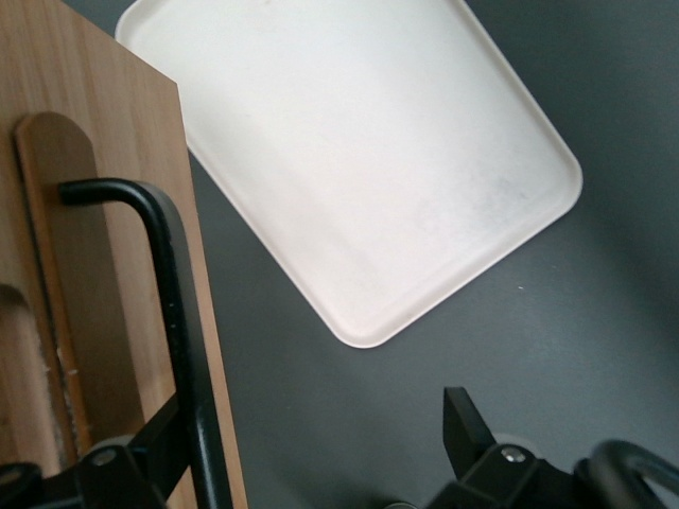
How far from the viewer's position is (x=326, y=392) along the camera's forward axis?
411mm

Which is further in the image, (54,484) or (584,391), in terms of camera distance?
(584,391)

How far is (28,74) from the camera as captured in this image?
0.125 metres

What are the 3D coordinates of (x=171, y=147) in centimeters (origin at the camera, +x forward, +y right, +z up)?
(20.5, -8.7, 5.4)

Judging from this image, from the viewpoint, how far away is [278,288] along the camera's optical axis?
0.399 meters

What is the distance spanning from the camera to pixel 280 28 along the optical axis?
36.5cm

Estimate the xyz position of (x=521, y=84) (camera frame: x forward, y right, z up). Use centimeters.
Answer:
(35.4, 15.5, 14.9)

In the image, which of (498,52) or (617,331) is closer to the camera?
(498,52)

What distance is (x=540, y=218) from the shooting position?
1.224 feet

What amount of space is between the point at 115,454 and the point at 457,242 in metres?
0.332

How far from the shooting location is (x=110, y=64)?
0.166m

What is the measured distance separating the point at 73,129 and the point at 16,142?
0.89 inches

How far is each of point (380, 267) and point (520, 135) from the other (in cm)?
17.4

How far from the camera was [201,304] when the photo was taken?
19.5cm

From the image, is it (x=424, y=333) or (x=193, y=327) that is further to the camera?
(x=424, y=333)

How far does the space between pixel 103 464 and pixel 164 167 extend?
141mm

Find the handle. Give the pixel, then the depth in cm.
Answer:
(175, 308), 12.0 cm

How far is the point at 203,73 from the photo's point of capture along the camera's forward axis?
14.72 inches
